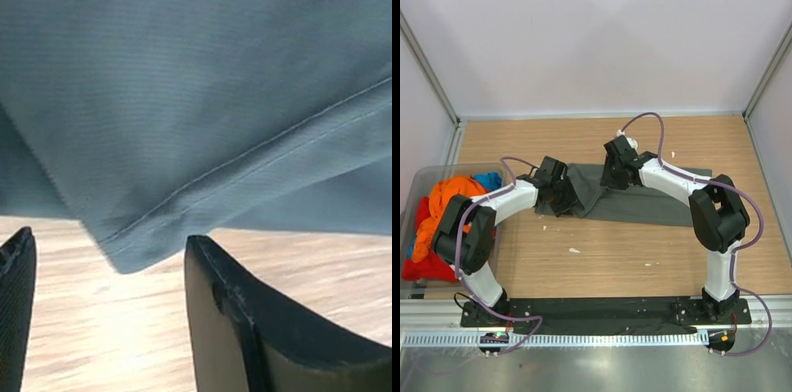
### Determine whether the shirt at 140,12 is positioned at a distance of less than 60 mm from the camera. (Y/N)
N.

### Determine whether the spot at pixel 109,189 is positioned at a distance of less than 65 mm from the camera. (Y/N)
N.

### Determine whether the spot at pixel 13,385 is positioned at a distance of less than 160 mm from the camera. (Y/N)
Y.

